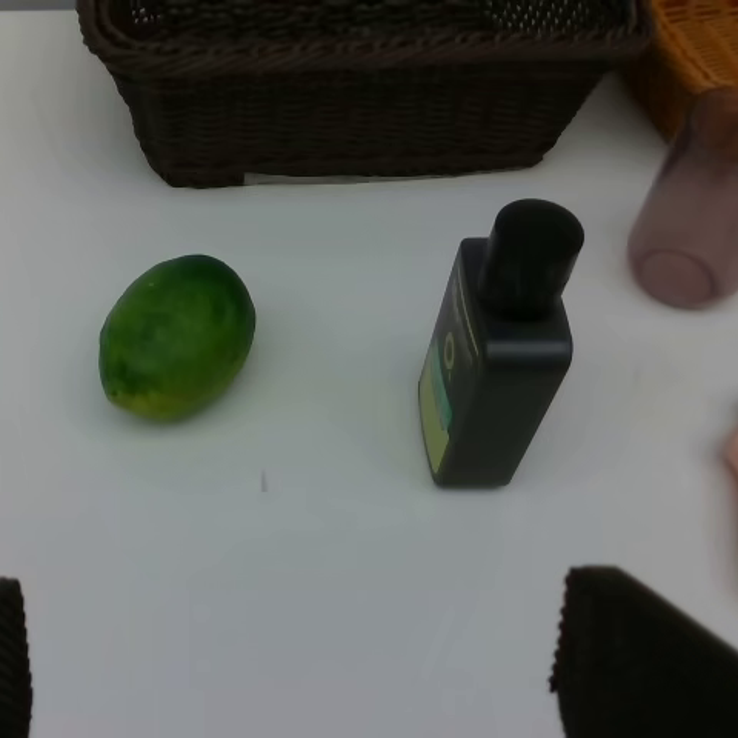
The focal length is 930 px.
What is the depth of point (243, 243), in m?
0.512
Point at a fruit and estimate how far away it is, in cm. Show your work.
Location: (177, 337)
Opposite edges: (126, 411), (227, 266)
Size in the image = sqrt((227 - 126)^2 + (411 - 266)^2) = 177 px
Physical size: about 8.1 cm
Distance = focal length * physical size / size in the image = 930 * 8.1 / 177 = 42.6 cm
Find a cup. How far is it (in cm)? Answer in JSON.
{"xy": [692, 208], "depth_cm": 45.5}
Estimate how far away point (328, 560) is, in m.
0.406
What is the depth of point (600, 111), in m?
0.600
